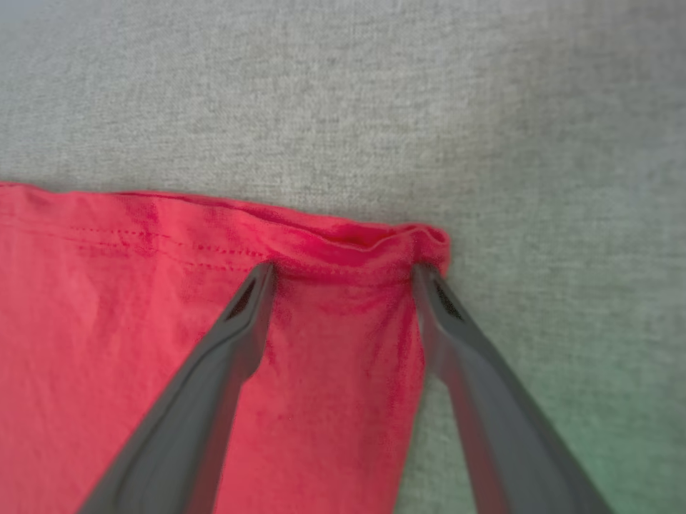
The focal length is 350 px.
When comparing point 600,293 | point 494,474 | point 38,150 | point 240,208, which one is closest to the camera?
point 494,474

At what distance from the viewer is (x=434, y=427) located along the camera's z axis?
92 millimetres

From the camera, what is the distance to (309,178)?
10.1 centimetres

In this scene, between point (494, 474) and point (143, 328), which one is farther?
point (143, 328)

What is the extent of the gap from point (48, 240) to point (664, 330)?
192 mm

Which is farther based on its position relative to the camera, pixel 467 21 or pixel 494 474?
pixel 467 21

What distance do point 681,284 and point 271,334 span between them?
0.329 ft

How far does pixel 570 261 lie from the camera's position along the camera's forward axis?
8.2 centimetres

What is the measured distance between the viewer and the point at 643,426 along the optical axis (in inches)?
3.07

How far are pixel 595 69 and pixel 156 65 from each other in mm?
137

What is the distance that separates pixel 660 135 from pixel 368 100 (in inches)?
2.71

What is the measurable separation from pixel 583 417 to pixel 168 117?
0.504 ft

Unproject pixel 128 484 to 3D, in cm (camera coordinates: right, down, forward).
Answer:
(-3.4, 3.6, 5.3)

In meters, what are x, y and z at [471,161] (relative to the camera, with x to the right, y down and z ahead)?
(0.033, -0.025, 0.089)

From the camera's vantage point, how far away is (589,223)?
8.0cm

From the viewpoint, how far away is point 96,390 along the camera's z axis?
0.121 m

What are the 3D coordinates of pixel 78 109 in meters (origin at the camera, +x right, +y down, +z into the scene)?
(-0.109, -0.061, 0.137)

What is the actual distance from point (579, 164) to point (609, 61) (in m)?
0.024

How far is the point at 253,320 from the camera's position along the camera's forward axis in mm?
82

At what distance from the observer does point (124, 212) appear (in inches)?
4.58

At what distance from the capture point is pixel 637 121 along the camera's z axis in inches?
2.92

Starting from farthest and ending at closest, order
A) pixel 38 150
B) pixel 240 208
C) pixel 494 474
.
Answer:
1. pixel 38 150
2. pixel 240 208
3. pixel 494 474

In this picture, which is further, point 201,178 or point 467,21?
point 201,178
